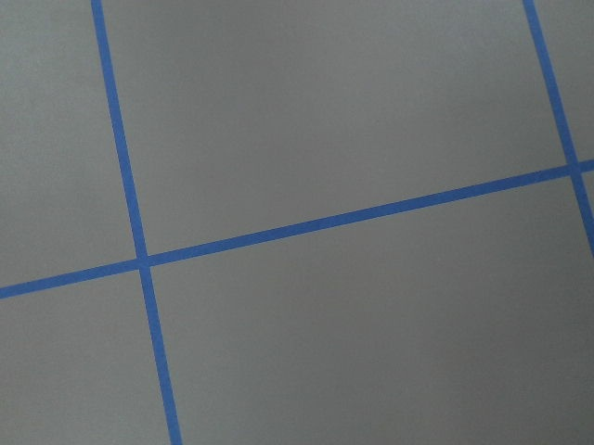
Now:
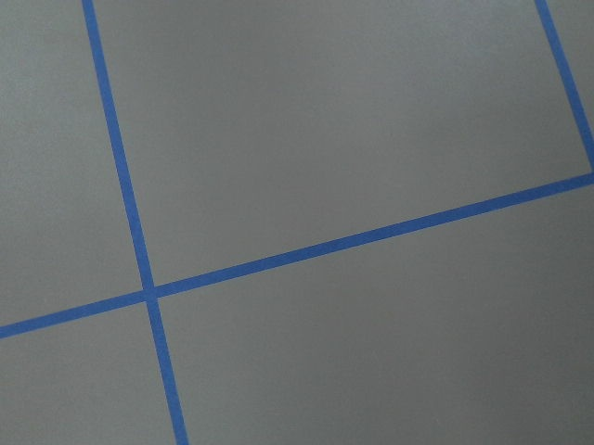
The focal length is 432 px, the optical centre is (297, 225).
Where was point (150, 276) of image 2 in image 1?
[144, 246]
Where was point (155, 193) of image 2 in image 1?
[151, 168]
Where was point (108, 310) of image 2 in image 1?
[103, 275]
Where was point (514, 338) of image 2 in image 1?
[483, 318]
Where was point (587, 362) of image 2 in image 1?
[550, 344]
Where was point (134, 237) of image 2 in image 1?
[129, 209]
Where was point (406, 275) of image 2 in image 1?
[384, 255]
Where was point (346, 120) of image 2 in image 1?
[335, 106]
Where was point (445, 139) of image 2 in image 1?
[428, 127]
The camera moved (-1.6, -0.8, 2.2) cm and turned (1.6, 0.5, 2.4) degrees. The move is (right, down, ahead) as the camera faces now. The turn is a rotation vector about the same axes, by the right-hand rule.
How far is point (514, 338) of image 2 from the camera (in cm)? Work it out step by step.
Same point in image 1: (483, 318)
Lens distortion: small
With the camera's turn undone = (483, 318) rotated by (-1.6, -0.5, -2.4) degrees = (484, 322)
Disparity in x = 484 − 514 = -30 px
Pixels from centre = 484 − 297 = 187 px
Depth = (focal length × move right − pixels from centre × move ahead) / disparity = (432 × (-1.6) − 187 × 2.2) / (-30) = (-691.2 − 411.4) / (-30) = -1102.6 / (-30) = 36.8 cm
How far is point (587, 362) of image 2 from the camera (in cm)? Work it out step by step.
Same point in image 1: (550, 344)
Lens distortion: small
With the camera's turn undone = (550, 344) rotated by (-1.6, -0.5, -2.4) degrees = (552, 346)
Disparity in x = 552 − 587 = -35 px
Pixels from centre = 552 − 297 = 255 px
Depth = (focal length × move right − pixels from centre × move ahead) / disparity = (432 × (-1.6) − 255 × 2.2) / (-35) = (-691.2 − 561) / (-35) = -1252.2 / (-35) = 35.8 cm
